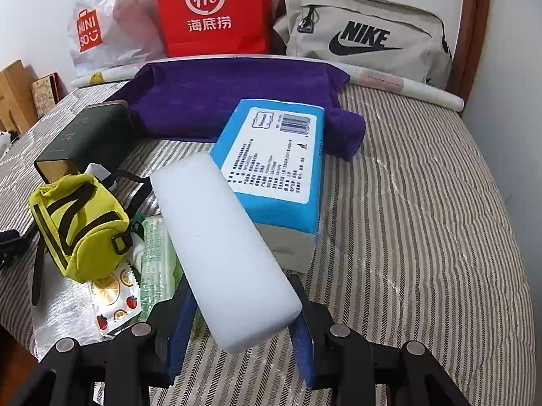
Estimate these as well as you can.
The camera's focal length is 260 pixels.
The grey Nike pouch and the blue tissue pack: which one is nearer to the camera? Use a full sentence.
Weighing the grey Nike pouch against the blue tissue pack for camera distance, the nearer is the blue tissue pack.

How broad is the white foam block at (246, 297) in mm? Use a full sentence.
The physical width of the white foam block at (246, 297) comes out to 29 millimetres.

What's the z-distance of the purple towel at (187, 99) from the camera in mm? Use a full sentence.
In camera coordinates, the purple towel at (187, 99) has a depth of 381 millimetres.

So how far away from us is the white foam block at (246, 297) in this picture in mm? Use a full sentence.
From the lens, the white foam block at (246, 297) is about 79 millimetres away.

